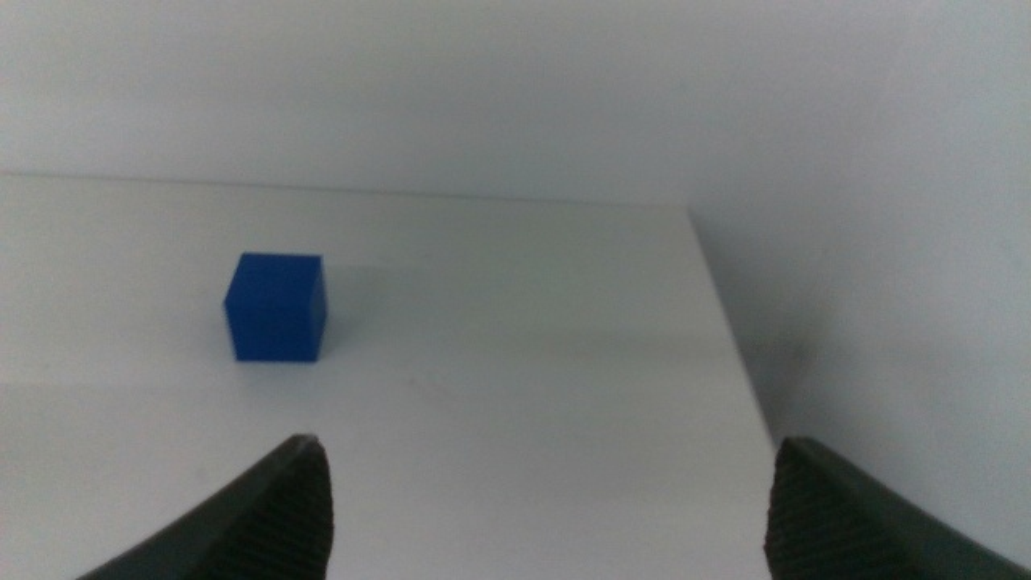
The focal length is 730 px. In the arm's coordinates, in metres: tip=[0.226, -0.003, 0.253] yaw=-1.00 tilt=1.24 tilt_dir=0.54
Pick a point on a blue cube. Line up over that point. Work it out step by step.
Blue cube: pixel (276, 306)
Going straight down, the gripper lands: below the picture
Gap right in the picture ≈ -0.136 m
Gap up in the picture ≈ 0.269 m
Picture right, in the arm's axes = (cos(yaw), sin(yaw)) = (cos(-1.00), sin(-1.00)) = (0.540, -0.841)
Picture up, in the arm's axes = (-sin(yaw), cos(yaw)) = (0.841, 0.540)
Move = gap right * picture right + gap up * picture up = -0.136 * (0.540, -0.841) + 0.269 * (0.841, 0.540) = (0.153, 0.260) m
Target = tip + move = (0.226, -0.003) + (0.153, 0.260) = (0.379, 0.257) m
Length of the move = sqrt(0.153^2 + 0.260^2) = 0.302 m
Lined up already (within 0.02 m)? 0.302 >= 0.02, so no
